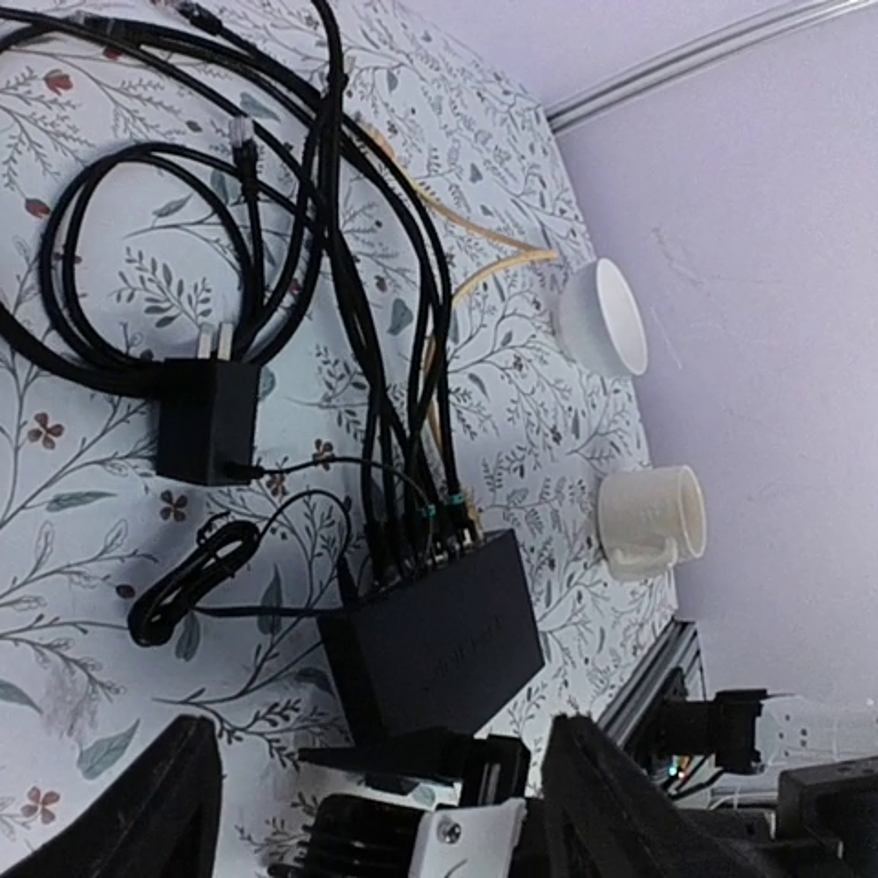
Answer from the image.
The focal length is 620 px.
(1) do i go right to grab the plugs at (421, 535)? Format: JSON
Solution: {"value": true}
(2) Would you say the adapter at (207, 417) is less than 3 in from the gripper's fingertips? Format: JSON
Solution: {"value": false}
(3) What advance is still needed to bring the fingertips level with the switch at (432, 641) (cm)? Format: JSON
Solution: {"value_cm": 17.3}
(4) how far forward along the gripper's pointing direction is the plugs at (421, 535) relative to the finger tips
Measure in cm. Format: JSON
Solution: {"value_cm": 22.3}
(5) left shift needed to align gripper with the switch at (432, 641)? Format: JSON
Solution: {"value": false}
